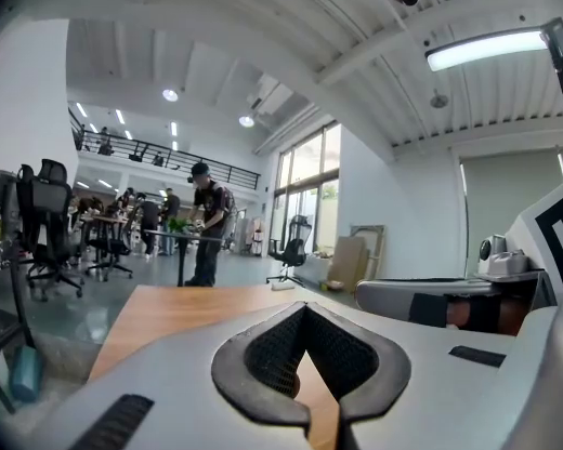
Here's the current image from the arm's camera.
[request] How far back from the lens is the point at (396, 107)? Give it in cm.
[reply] 154.9cm.
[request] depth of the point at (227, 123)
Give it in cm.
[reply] 600.3cm.
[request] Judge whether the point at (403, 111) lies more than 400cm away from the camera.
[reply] No.
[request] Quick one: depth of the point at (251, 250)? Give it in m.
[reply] 5.781m.
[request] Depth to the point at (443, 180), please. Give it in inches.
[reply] 69.9in.
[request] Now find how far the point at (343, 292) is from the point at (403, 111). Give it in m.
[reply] 2.959m.
